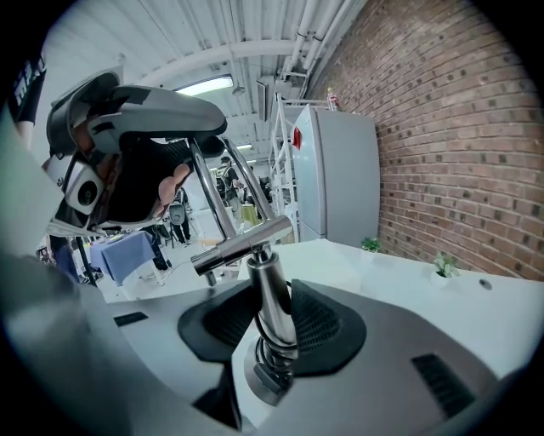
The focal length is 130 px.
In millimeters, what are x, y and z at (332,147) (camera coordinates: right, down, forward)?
(383, -437, 718)

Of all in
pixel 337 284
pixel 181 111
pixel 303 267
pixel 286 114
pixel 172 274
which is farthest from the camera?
pixel 172 274

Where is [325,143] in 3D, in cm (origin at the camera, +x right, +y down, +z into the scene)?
(32.8, -45.5, 70.8)

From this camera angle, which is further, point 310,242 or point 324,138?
point 324,138

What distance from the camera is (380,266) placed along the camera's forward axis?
35.5 centimetres

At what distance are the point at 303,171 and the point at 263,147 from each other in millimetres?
2918

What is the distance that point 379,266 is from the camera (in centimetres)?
35.6

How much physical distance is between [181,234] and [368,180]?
3586mm

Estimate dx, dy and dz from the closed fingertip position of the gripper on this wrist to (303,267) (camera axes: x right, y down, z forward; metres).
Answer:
(0.098, 0.102, 0.257)

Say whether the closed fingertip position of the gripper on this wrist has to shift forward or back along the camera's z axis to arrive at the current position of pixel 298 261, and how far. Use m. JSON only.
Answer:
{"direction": "forward", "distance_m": 0.290}

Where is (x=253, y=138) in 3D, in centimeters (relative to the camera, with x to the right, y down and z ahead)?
(-52.5, -213.9, 319.3)

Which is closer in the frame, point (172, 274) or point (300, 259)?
point (300, 259)

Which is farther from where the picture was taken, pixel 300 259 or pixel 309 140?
pixel 309 140

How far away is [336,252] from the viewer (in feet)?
1.38

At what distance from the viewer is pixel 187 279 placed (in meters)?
1.54

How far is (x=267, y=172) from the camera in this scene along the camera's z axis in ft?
11.41

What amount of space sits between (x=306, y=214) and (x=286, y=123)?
3.187 ft

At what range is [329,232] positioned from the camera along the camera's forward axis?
0.85 m

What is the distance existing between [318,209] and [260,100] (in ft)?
7.99

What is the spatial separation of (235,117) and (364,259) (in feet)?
12.50

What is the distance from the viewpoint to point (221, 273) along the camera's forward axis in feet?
5.07

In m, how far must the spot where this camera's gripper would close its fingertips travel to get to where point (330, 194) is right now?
0.80

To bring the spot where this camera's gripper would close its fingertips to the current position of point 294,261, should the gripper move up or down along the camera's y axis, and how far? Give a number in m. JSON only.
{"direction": "down", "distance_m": 0.095}

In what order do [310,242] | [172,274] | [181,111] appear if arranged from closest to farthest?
[181,111]
[310,242]
[172,274]

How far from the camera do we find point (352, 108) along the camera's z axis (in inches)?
36.58

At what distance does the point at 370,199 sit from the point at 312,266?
0.82 meters

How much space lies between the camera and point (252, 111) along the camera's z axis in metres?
2.63
